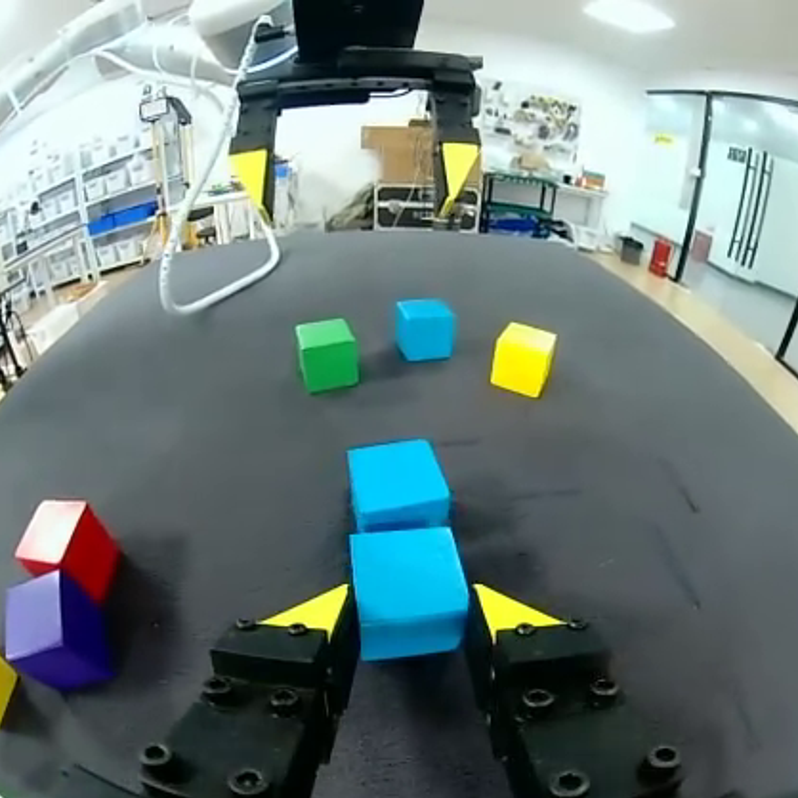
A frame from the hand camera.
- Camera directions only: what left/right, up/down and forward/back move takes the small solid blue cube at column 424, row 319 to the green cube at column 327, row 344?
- Left by 5.2 cm, then down by 2.2 cm, then back by 3.0 cm.
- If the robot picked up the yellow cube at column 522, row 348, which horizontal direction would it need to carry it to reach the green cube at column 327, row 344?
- Left.
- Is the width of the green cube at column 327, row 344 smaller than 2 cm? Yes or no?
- No.
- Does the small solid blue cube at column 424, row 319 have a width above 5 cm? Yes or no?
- No.
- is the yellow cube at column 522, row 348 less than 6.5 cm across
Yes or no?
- Yes.
